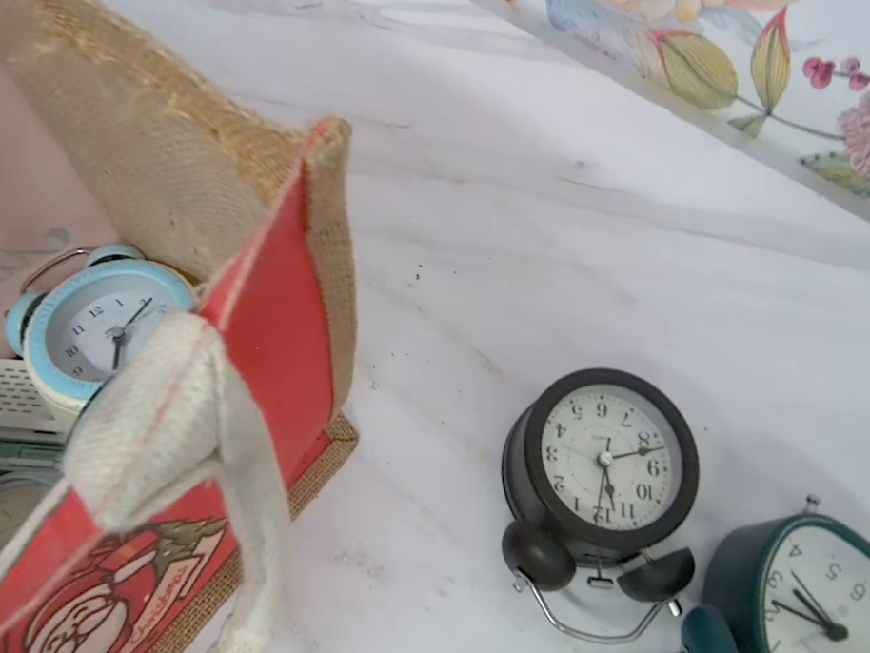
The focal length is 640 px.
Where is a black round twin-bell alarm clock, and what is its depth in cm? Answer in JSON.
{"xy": [600, 453], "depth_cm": 30.3}
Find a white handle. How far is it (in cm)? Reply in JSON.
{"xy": [174, 425], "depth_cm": 11.3}
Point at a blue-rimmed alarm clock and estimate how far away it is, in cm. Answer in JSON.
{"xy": [79, 326], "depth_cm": 29.6}
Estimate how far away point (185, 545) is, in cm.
23.6
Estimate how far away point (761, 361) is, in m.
0.366
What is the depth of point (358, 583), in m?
0.320
